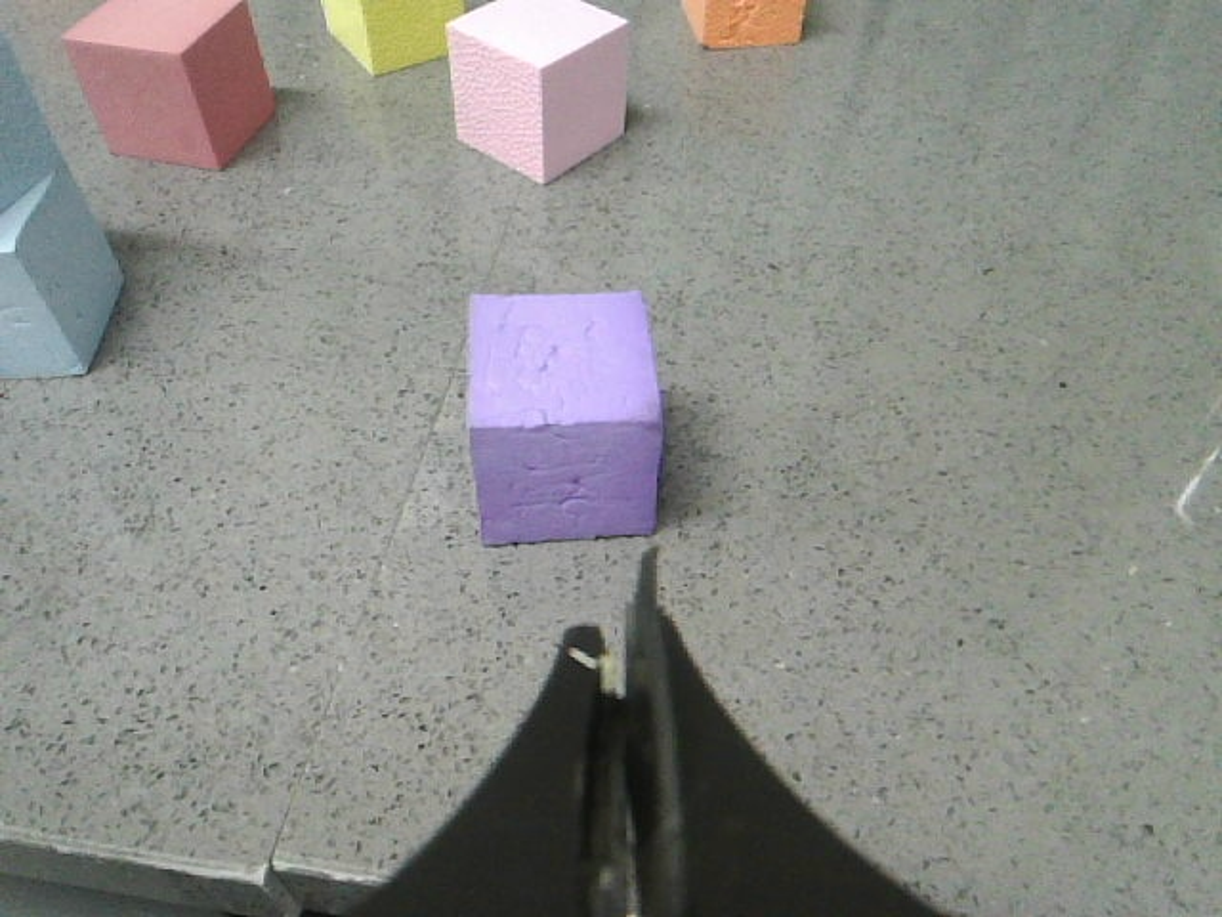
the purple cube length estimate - 0.080 metres.
